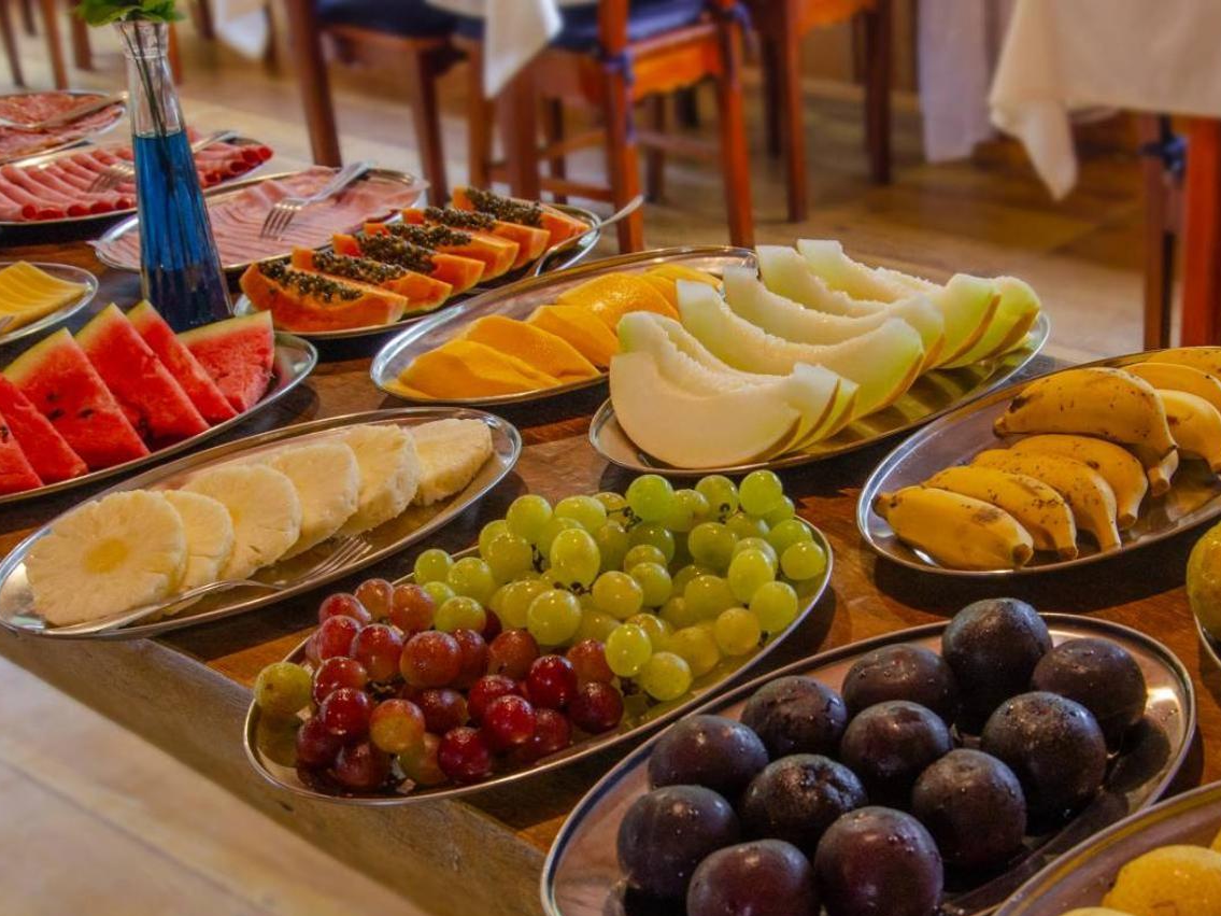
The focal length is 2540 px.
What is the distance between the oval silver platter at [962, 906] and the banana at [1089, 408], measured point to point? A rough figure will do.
about 0.4 m
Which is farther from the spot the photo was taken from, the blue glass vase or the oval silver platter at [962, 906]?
the blue glass vase
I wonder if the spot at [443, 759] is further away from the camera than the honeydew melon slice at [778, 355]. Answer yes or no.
no
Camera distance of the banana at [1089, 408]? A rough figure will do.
about 1.6 m
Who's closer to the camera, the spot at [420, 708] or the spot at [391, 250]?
the spot at [420, 708]
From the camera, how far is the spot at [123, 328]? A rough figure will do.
about 1.9 m
